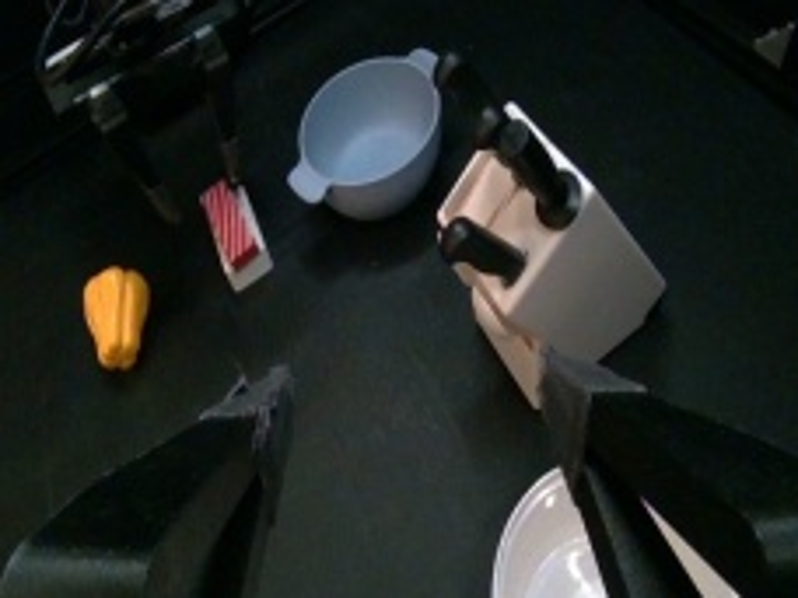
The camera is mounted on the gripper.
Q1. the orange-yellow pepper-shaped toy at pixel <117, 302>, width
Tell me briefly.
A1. About 4.6cm.

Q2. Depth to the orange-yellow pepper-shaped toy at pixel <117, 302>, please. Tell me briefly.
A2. Maybe 43.2cm.

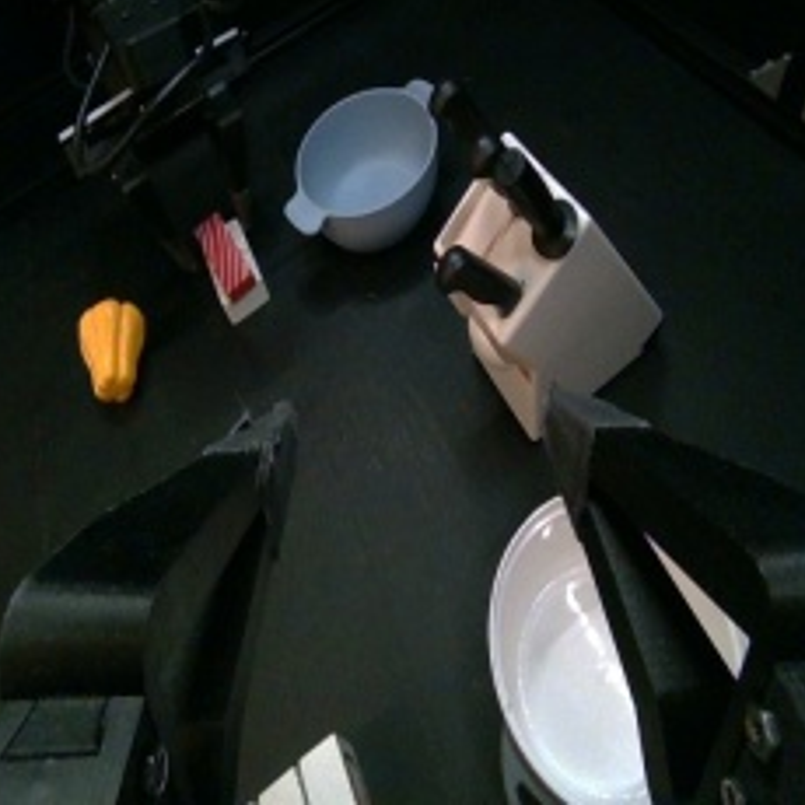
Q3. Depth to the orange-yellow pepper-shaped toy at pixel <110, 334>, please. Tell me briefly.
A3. Maybe 42.9cm.

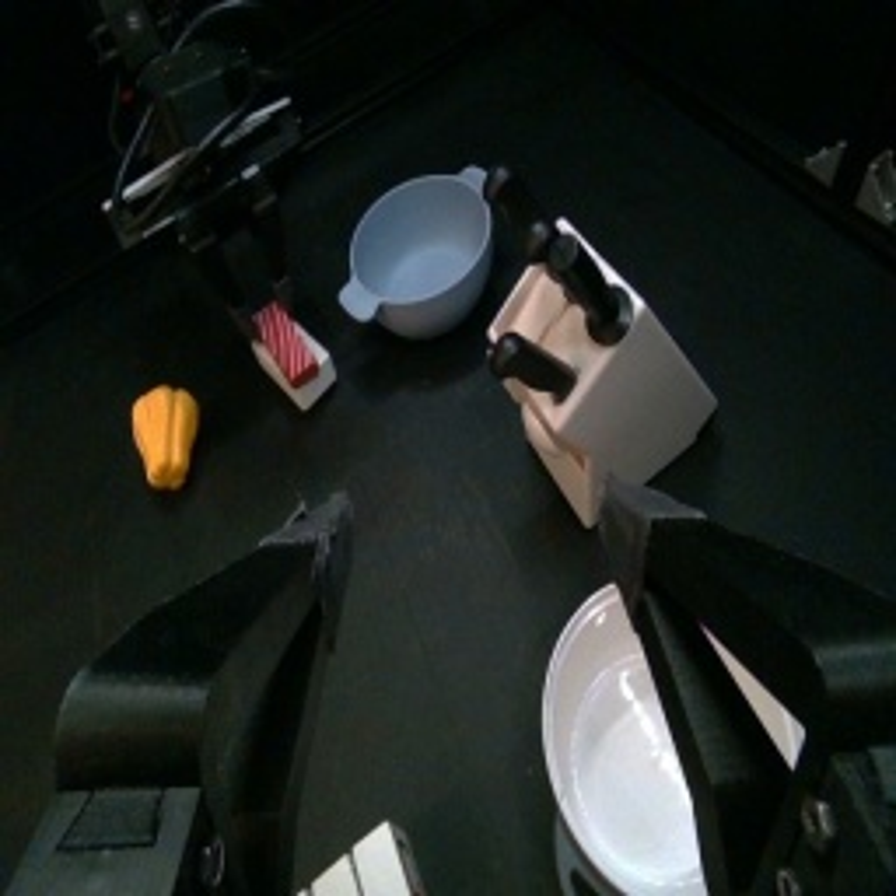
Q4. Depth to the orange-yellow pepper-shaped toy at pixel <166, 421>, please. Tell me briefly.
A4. Maybe 42.8cm.

